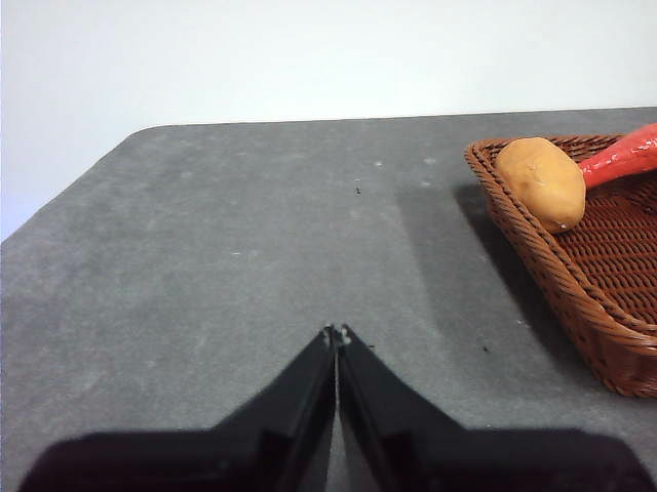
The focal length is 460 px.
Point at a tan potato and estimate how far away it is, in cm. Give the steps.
Pixel: (544, 178)
Endpoints: (511, 142), (581, 218)
Span in the image = √((581 - 511)² + (218 - 142)²) = 103 px
Actual span ≈ 8.6 cm
Depth = focal length · actual span / span in the image = 460 · 8.6 / 103 = 38.4 cm
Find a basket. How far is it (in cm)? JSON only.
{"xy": [619, 328], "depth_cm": 21.9}
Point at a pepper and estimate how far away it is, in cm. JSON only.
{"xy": [632, 154], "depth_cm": 40.4}
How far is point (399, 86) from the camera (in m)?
0.719
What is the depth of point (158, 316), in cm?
33.6
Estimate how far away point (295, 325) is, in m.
0.323
